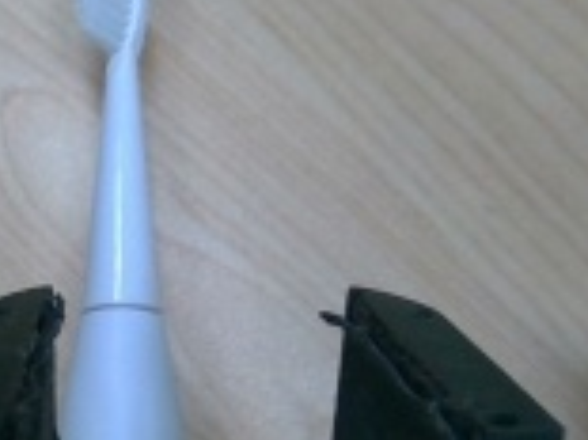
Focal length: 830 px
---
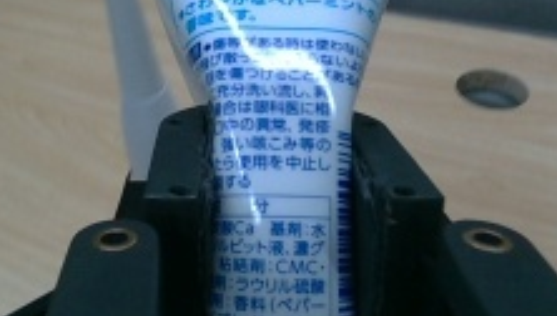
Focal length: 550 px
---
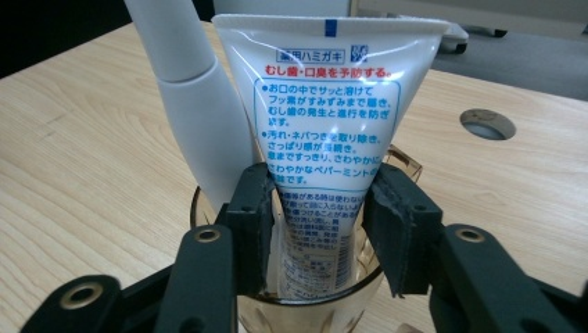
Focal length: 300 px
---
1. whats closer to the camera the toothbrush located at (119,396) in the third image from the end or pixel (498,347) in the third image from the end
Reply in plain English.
Looking at the toothbrush located at (119,396) in the third image from the end and pixel (498,347) in the third image from the end, what sits nearer the lens is the toothbrush located at (119,396) in the third image from the end.
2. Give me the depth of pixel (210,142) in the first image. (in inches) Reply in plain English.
The estimated depth of pixel (210,142) in the first image from the camera is 7.3 inches.
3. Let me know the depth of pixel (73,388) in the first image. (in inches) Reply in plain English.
The z-distance from the camera to pixel (73,388) in the first image is 5.8 inches.
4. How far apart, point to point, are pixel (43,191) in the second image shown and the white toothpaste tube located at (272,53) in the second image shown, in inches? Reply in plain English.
The direct distance between pixel (43,191) in the second image shown and the white toothpaste tube located at (272,53) in the second image shown works out to 12.2 inches.
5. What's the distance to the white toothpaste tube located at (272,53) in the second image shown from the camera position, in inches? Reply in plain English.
The distance from the camera to the white toothpaste tube located at (272,53) in the second image shown is 3.7 inches.
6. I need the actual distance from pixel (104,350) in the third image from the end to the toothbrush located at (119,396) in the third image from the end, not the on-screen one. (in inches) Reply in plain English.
The distance from pixel (104,350) in the third image from the end to the toothbrush located at (119,396) in the third image from the end is 0.4 inches.
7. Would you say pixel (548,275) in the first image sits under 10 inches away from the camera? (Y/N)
Y.
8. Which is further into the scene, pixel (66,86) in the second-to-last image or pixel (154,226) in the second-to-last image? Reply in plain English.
Between pixel (66,86) in the second-to-last image and pixel (154,226) in the second-to-last image, the greater distance from the camera belongs to pixel (66,86) in the second-to-last image.
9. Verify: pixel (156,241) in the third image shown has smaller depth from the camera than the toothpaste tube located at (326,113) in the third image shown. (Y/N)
N.
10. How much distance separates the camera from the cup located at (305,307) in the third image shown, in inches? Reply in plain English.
The cup located at (305,307) in the third image shown appears at a camera distance of 3.1 inches.
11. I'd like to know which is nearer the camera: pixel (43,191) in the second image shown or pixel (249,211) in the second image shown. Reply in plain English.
Checking pixel (43,191) in the second image shown against pixel (249,211) in the second image shown, the one with less depth is pixel (249,211) in the second image shown.
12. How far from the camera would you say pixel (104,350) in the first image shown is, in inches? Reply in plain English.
The z-distance from the camera to pixel (104,350) in the first image shown is 5.8 inches.
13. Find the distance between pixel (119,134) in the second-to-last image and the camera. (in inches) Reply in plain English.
The camera sees pixel (119,134) in the second-to-last image at a depth of 15.7 inches.
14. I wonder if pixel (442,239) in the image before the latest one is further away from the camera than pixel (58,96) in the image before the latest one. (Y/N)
N.
